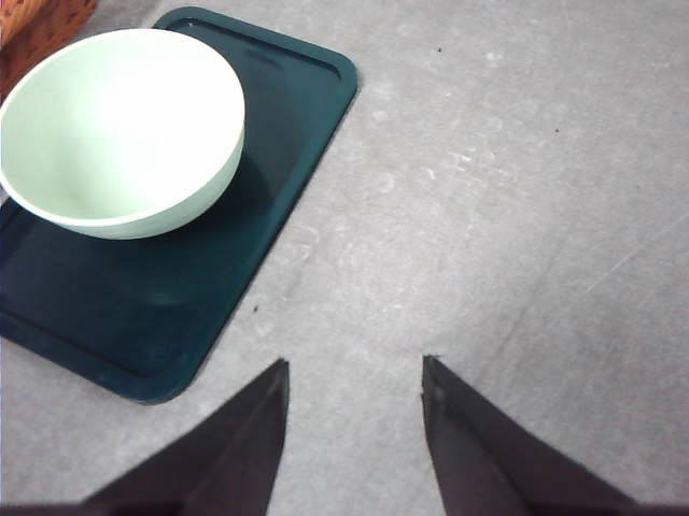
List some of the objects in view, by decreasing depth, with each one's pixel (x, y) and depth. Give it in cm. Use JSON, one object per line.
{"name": "brown wicker basket", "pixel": [31, 30], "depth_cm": 32.4}
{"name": "light green bowl", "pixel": [122, 133], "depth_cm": 31.8}
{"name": "dark green tray", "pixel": [138, 319], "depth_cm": 28.0}

